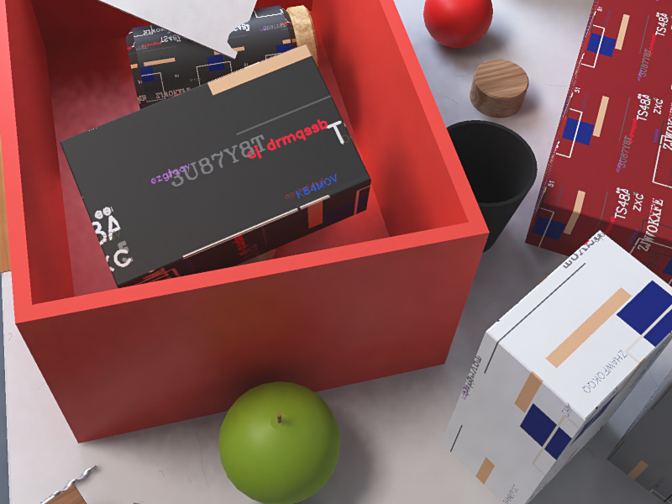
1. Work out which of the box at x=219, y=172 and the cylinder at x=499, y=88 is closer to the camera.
box
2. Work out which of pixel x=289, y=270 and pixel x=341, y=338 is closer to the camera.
pixel x=289, y=270
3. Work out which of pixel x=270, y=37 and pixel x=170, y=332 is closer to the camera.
pixel x=170, y=332
